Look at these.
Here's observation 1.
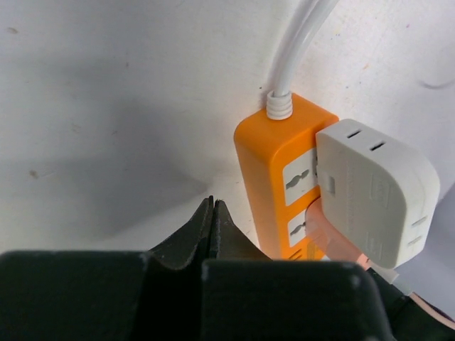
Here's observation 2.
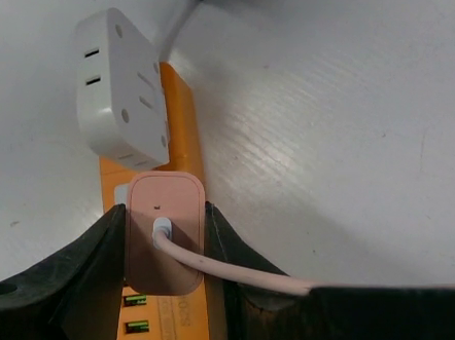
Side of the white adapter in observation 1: right.
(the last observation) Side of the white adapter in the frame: left.
